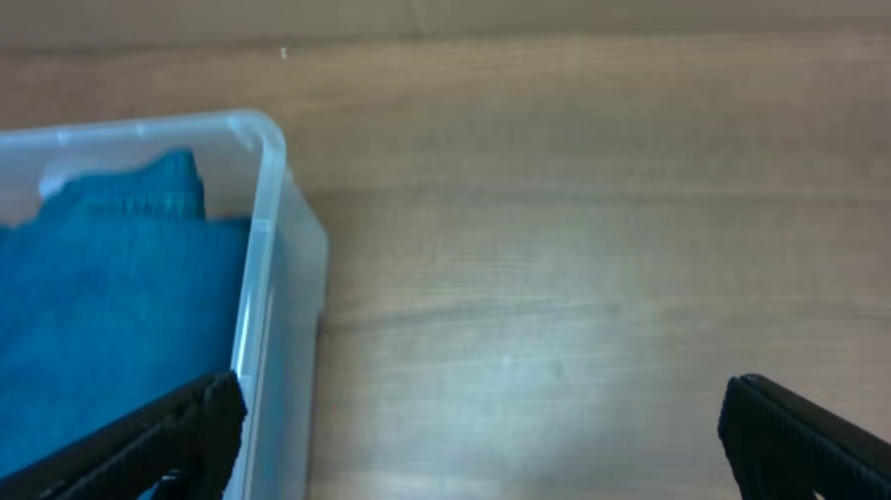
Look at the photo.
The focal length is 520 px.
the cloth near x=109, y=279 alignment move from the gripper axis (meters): 0.191 to the left / 0.069 down
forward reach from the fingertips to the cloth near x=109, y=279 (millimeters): 150
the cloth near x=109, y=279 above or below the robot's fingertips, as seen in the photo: above
